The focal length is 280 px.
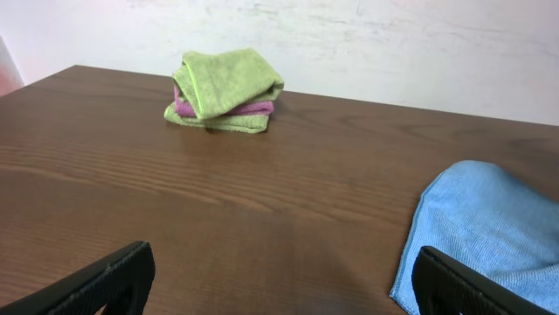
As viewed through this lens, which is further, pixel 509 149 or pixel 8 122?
pixel 509 149

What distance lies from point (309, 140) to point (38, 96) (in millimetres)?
510

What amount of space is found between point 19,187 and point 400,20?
658 mm

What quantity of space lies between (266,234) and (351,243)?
0.299 feet

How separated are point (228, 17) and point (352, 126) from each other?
342mm

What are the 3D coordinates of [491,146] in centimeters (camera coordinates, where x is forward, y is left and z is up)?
(49.7, -37.0, 2.0)

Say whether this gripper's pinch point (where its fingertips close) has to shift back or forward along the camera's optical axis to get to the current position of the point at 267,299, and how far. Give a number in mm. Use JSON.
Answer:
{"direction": "forward", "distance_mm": 151}

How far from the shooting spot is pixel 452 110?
2.057ft

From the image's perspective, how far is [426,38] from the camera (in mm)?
559

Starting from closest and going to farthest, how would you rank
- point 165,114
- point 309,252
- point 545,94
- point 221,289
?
point 221,289
point 309,252
point 165,114
point 545,94

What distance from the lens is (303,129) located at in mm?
494

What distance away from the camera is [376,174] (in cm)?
40.4

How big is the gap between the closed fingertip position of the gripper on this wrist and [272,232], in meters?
0.22

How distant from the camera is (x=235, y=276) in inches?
10.33

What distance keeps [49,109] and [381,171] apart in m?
0.56

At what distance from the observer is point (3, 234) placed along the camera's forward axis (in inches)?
11.00

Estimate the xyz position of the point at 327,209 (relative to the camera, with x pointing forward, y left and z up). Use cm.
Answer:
(34.2, -5.4, -6.2)

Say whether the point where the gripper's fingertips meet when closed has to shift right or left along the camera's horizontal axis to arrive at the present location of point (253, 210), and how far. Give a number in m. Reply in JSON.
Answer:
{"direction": "left", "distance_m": 0.032}

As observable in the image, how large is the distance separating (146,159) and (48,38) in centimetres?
52.6

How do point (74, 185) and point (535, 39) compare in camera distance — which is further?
point (535, 39)

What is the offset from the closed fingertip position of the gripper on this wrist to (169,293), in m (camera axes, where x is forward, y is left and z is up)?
(0.149, 0.096, -0.084)

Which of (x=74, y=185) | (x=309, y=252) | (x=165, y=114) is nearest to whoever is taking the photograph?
(x=309, y=252)

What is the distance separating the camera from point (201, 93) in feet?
1.35

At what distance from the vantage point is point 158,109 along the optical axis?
512 mm

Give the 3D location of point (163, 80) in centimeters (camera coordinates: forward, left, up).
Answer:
(62.4, 26.1, 17.0)

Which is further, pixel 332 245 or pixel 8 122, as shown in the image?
pixel 8 122

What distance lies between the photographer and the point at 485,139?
0.52m
